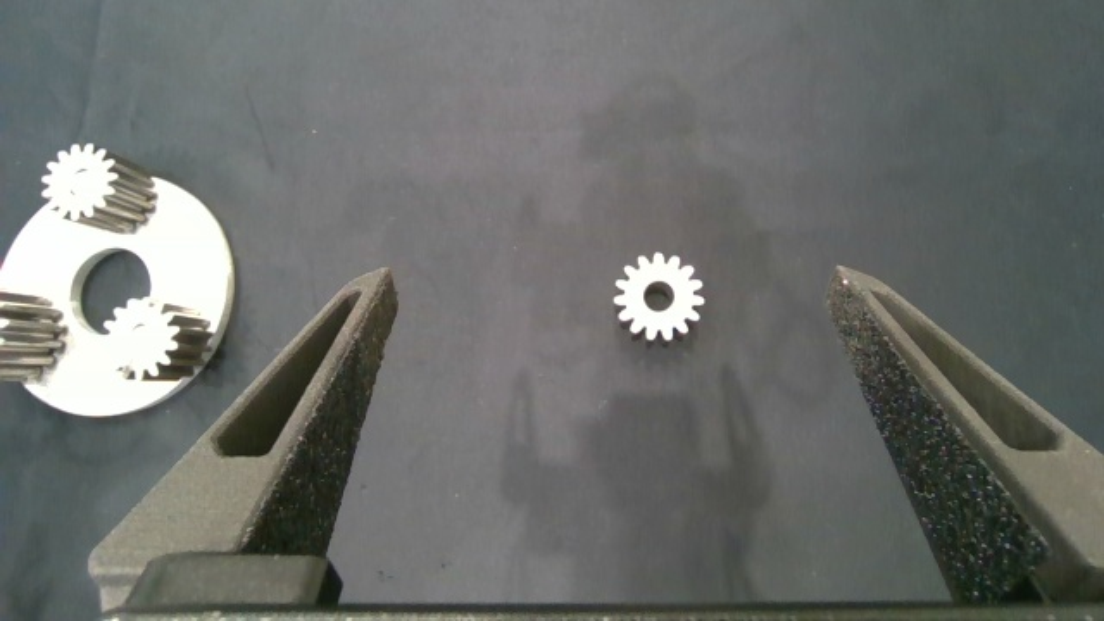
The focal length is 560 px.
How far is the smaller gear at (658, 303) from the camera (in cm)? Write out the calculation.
Actual span ≈ 3.9 cm
Opposite edges: (655, 339), (664, 259)
Span in pixels = √((664 - 655)² + (339 - 259)²) = 81 px
Depth = focal length · actual span / span in pixels = 560 · 3.9 / 81 = 27.0 cm
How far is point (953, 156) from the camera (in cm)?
29.0
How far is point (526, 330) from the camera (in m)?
0.298
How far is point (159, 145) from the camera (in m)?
0.336
